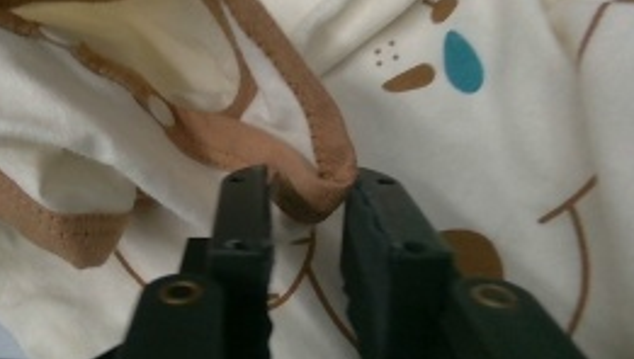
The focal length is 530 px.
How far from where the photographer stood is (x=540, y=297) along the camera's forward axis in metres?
0.11

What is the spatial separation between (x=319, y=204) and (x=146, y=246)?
0.06m

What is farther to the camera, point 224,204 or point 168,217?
point 168,217

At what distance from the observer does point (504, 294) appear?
0.07m

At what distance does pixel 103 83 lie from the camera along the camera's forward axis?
9.5 cm

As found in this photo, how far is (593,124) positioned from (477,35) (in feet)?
0.12

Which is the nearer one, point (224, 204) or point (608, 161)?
point (224, 204)

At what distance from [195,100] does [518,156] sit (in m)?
0.07

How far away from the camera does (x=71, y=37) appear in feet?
0.32

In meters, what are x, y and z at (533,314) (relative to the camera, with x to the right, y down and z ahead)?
(0.026, 0.016, 0.067)

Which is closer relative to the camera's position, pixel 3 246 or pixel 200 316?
pixel 200 316

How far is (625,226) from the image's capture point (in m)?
0.10

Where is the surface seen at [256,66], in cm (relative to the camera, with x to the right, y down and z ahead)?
(-1.3, -2.3, 10.8)

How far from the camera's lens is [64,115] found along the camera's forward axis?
0.08 meters

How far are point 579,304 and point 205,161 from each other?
3.09 inches

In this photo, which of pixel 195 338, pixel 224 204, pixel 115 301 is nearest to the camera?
pixel 195 338

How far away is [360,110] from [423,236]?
0.06m

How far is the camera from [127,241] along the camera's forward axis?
0.13m

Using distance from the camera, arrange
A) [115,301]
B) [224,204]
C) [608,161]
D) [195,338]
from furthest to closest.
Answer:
[115,301] > [608,161] > [224,204] > [195,338]

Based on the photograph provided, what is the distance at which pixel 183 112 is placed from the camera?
117 mm

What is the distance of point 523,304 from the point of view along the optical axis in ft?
0.23

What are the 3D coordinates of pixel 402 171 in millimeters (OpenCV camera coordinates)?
(19, -2, 125)

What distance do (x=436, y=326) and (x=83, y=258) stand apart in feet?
0.25
